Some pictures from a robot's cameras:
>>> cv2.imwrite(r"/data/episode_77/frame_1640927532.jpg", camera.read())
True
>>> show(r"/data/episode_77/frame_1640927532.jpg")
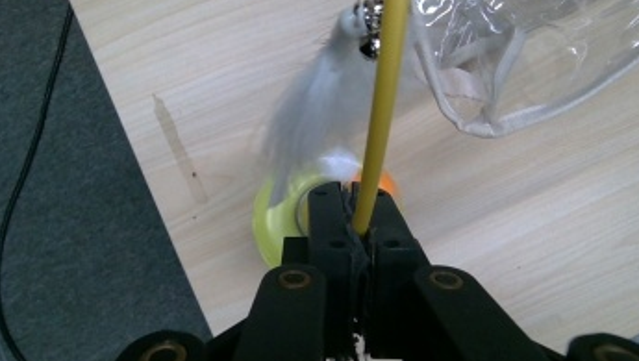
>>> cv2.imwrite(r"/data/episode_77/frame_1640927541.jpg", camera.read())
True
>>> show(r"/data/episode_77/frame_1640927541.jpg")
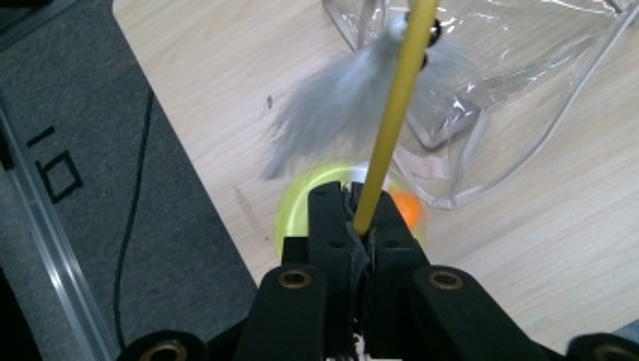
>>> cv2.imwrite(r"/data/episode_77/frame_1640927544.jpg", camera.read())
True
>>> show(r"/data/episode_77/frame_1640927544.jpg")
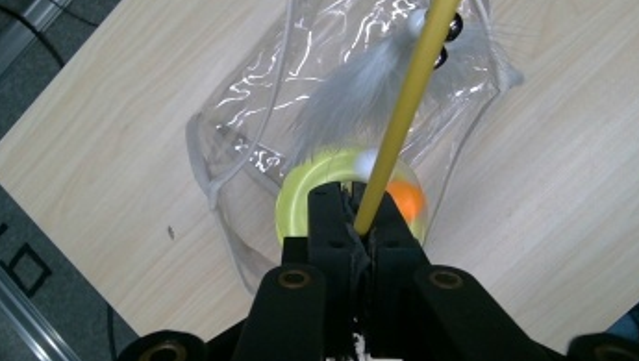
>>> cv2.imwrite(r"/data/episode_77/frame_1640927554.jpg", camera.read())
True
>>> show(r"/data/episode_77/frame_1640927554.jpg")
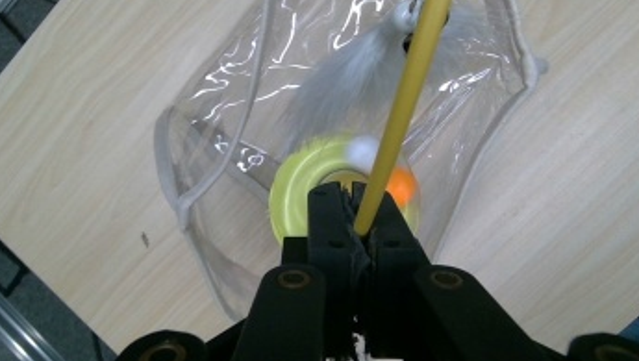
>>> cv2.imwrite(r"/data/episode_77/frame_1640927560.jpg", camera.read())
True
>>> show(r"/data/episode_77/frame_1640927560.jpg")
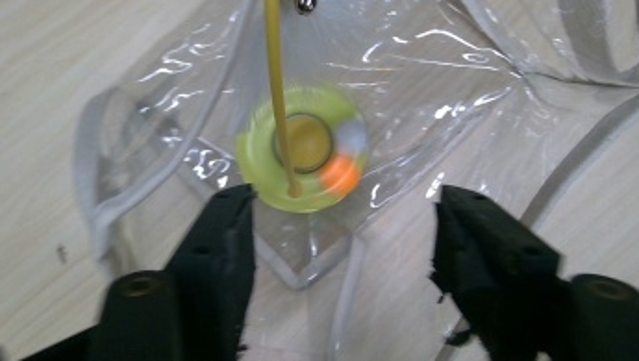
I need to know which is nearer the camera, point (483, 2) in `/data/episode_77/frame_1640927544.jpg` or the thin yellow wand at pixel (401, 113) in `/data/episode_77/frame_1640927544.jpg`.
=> thin yellow wand at pixel (401, 113) in `/data/episode_77/frame_1640927544.jpg`
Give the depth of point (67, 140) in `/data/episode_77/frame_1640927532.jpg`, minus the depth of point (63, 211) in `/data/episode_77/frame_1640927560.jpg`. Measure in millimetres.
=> 610
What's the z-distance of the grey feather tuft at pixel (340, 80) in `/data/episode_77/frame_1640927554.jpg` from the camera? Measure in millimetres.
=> 372
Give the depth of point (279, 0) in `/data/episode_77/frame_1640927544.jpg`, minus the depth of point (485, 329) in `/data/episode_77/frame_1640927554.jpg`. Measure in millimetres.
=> 364
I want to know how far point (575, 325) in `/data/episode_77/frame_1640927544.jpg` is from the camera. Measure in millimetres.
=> 398
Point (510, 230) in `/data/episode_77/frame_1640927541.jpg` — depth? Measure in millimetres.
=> 412
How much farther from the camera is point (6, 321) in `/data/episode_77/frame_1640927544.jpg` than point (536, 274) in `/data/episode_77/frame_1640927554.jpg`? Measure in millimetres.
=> 759
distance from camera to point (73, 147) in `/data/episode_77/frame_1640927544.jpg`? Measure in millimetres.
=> 446
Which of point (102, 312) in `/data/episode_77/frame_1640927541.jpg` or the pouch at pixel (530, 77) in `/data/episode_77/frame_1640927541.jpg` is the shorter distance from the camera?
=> pouch at pixel (530, 77) in `/data/episode_77/frame_1640927541.jpg`
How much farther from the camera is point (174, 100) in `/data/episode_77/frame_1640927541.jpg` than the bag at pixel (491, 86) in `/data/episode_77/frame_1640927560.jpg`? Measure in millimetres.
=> 150
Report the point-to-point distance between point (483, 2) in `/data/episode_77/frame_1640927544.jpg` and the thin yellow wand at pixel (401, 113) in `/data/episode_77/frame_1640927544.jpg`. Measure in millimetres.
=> 383
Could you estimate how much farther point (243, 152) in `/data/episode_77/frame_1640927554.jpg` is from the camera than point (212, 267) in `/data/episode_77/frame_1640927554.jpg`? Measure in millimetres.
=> 128
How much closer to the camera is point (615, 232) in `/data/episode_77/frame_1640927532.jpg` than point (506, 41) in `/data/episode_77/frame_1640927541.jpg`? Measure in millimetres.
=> 117
